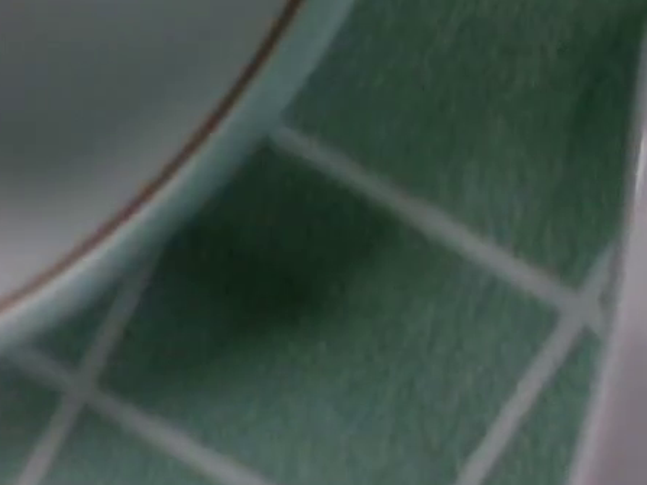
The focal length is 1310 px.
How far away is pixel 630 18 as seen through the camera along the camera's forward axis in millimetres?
152

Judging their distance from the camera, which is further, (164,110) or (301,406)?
(301,406)

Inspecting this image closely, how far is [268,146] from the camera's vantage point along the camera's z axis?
6.17 inches

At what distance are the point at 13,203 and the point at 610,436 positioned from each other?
0.244 ft

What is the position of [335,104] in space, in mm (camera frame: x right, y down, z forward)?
(1, -16, 155)

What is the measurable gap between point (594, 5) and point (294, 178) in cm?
4.0

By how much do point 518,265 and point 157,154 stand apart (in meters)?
0.048

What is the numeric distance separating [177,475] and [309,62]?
60 millimetres

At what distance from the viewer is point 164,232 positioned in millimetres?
139

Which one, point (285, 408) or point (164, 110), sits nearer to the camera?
point (164, 110)

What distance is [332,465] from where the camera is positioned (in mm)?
165

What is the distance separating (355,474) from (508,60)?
54 millimetres

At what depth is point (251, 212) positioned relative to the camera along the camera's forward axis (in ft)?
0.520

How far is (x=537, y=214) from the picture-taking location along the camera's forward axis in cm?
15.7

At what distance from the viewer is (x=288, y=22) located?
0.134 m

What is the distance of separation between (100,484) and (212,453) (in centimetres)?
1.5

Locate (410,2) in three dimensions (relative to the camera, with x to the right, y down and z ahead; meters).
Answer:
(0.010, -0.028, 0.152)

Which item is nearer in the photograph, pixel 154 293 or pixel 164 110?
pixel 164 110

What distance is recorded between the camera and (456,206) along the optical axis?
0.157 metres

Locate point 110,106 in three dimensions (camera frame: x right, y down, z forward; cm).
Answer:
(-2.3, -1.5, 13.9)

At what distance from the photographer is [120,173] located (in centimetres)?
13.8
